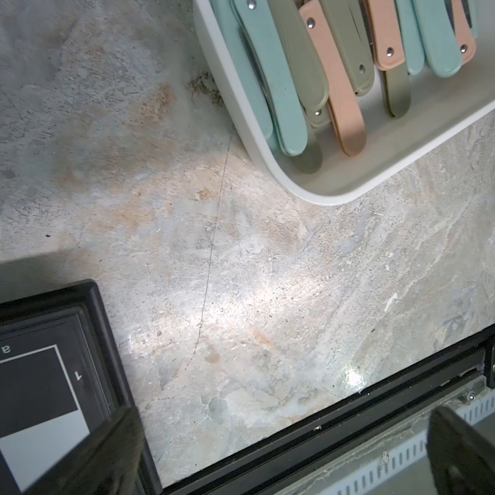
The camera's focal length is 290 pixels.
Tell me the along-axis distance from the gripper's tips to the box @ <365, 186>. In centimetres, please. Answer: 12.0 cm
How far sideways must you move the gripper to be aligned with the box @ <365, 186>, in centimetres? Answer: right: 5.3 cm
